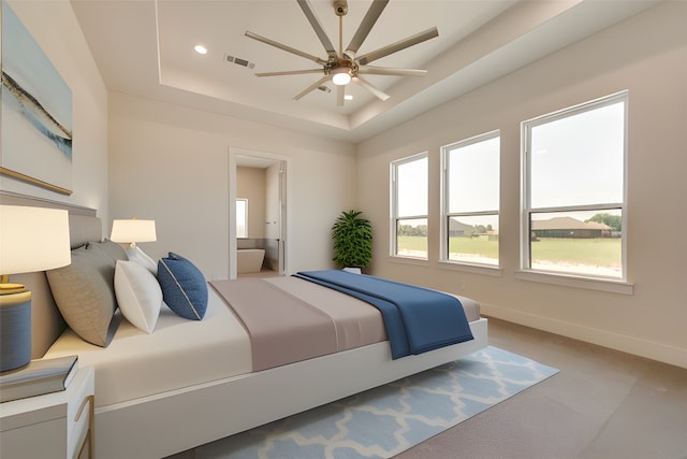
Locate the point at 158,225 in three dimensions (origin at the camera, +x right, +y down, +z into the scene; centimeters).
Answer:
(-273, -6, 429)

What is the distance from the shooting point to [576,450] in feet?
4.79

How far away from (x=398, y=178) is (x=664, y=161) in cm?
348

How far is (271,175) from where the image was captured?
314 inches

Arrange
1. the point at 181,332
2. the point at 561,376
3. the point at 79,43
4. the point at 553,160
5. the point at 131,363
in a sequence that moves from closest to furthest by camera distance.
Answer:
the point at 131,363 → the point at 181,332 → the point at 561,376 → the point at 79,43 → the point at 553,160

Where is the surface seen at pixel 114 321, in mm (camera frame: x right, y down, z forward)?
(-1311, 528, 1666)

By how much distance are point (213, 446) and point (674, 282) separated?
3.60 metres

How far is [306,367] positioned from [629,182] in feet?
10.6

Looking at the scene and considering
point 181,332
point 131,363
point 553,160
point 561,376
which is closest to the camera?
point 131,363

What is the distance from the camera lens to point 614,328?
2.74 meters

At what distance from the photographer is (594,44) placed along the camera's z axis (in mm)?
2873

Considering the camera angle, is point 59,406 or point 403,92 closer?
point 59,406

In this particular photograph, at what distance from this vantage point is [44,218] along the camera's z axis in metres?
0.95

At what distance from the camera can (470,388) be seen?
205cm

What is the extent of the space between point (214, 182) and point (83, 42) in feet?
7.29

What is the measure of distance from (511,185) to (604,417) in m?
2.54

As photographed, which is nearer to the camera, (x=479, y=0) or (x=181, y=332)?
(x=181, y=332)

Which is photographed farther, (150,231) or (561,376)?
(150,231)

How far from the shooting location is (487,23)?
3.12 m

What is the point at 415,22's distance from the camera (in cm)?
313

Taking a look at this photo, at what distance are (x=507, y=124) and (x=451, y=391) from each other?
3183 millimetres

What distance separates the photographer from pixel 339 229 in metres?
5.82

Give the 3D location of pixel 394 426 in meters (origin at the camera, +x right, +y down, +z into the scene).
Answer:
(0.29, 1.11, 1.65)
